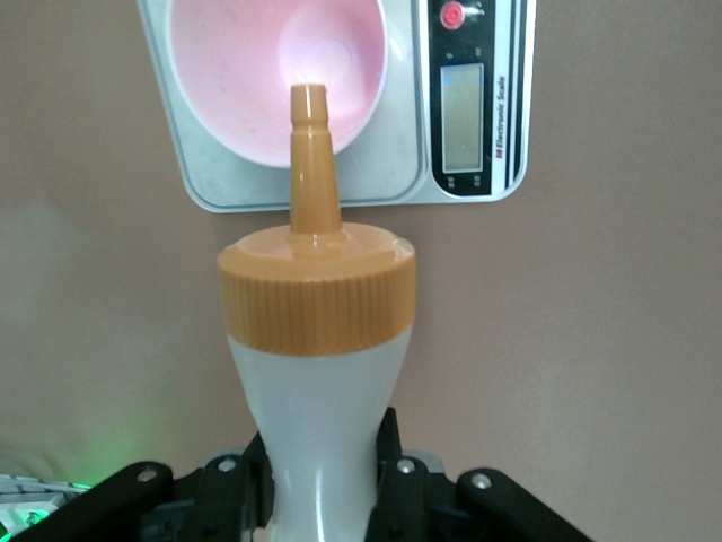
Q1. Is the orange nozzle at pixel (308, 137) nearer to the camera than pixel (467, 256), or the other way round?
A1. the orange nozzle at pixel (308, 137)

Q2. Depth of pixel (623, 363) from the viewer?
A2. approximately 298 millimetres

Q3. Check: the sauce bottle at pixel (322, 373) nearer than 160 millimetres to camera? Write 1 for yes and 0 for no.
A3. 1

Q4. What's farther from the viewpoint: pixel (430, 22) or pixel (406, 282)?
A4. pixel (406, 282)

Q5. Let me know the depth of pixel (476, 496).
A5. approximately 103 millimetres

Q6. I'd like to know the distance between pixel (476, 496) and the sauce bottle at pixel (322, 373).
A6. approximately 47 millimetres

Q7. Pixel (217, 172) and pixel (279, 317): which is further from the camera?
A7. pixel (217, 172)

